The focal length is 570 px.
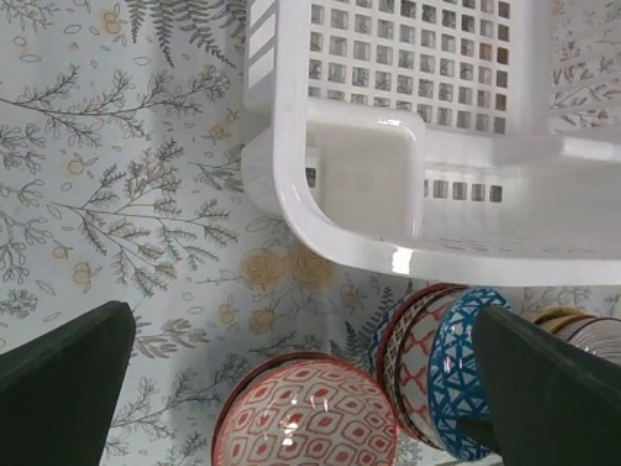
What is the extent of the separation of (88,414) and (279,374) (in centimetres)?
22.6

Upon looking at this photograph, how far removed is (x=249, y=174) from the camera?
38.9 cm

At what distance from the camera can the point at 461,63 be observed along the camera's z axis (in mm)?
475

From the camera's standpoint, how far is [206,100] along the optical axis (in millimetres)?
393

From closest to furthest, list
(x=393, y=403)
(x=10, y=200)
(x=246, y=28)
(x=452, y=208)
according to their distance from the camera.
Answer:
(x=10, y=200) < (x=393, y=403) < (x=246, y=28) < (x=452, y=208)

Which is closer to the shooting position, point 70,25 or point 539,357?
point 539,357

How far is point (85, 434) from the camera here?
11.8 cm

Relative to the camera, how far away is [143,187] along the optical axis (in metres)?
0.376

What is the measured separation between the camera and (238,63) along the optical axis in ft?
1.320

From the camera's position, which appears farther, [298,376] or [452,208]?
[452,208]

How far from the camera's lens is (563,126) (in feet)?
1.566

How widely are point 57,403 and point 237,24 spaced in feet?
1.136

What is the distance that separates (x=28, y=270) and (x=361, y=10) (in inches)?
11.67

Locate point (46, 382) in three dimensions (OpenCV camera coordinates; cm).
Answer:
(-4.7, 2.7, 10.1)

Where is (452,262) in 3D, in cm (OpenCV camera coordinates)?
(7.4, 1.5, 29.8)

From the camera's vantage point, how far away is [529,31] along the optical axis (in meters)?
0.501

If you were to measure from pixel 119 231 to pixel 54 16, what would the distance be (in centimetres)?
13.9

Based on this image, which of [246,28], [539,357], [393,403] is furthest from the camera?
[246,28]

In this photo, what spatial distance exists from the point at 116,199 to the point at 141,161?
0.030m

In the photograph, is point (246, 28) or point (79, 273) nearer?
point (79, 273)

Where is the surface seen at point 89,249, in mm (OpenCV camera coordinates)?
(-141, 10, 363)

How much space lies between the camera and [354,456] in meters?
0.389

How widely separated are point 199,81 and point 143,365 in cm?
19.6
